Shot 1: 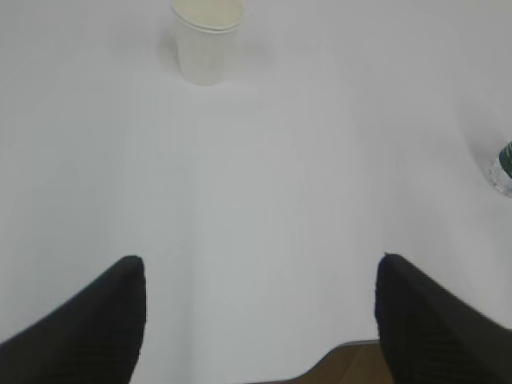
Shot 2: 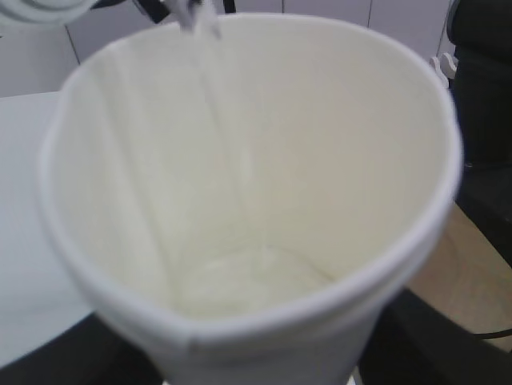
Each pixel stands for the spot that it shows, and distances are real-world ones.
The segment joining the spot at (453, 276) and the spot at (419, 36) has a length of 49.5 in.
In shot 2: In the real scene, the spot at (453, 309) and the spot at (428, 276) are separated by 4.6 in, point to point.
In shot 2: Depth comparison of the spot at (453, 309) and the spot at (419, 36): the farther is the spot at (419, 36).
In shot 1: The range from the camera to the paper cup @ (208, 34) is 16.7 in.
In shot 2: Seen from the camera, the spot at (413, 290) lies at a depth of 45.9 in.
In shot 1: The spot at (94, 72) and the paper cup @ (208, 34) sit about 5.6 in from each other.
